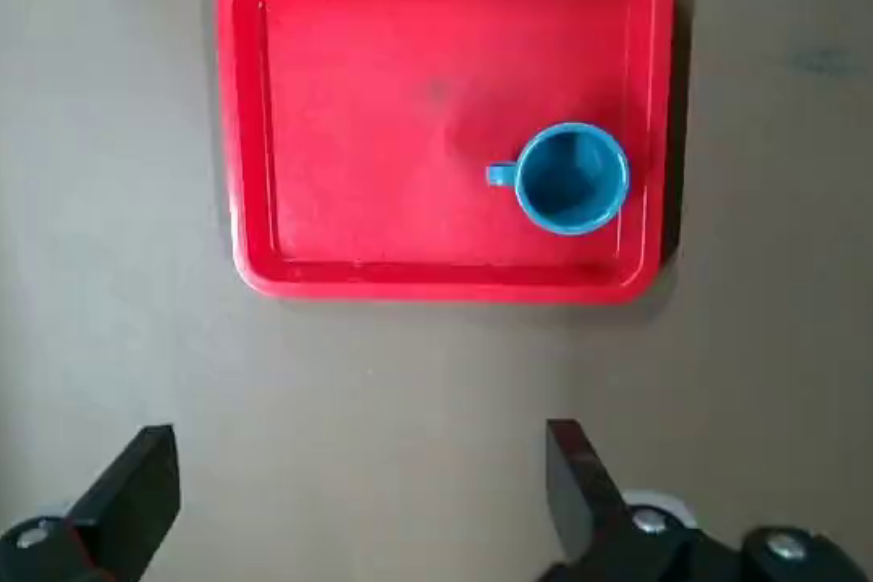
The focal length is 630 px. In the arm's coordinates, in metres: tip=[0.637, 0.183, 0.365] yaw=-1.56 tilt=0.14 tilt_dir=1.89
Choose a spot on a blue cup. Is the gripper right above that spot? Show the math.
Blue cup: pixel (569, 173)
Going straight down, the gripper lands at: (450, 205)
Error right in the image ~ 0.093 m
Error up in the image ~ 0.027 m
Image right, in the arm's axes = (cos(yaw), sin(yaw)) = (cos(-1.56), sin(-1.56)) = (0.011, -1.000)
Image up, in the arm's axes = (-sin(yaw), cos(yaw)) = (1.000, 0.011)
Move = error right * image right + error up * image up = 0.093 * (0.011, -1.000) + 0.027 * (1.000, 0.011) = (0.028, -0.093) m
New position = tip + move = (0.637, 0.183) + (0.028, -0.093) = (0.665, 0.090) m
Length of the move = sqrt(0.028**2 + (-0.093)**2) = 0.097 m
Lined up (within 0.02 m)? 0.097 >= 0.02, so no
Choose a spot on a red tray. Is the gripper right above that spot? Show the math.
Red tray: pixel (387, 71)
Going straight down, the gripper lands at: (450, 205)
Error right in the image ~ -0.050 m
Error up in the image ~ 0.108 m
Image right, in the arm's axes = (cos(yaw), sin(yaw)) = (cos(-1.56), sin(-1.56)) = (0.011, -1.000)
Image up, in the arm's axes = (-sin(yaw), cos(yaw)) = (1.000, 0.011)
Move = error right * image right + error up * image up = -0.050 * (0.011, -1.000) + 0.108 * (1.000, 0.011) = (0.107, 0.051) m
New position = tip + move = (0.637, 0.183) + (0.107, 0.051) = (0.744, 0.234) m
Length of the move = sqrt(0.107**2 + 0.051**2) = 0.119 m
Lined up (within 0.02 m)? 0.119 >= 0.02, so no
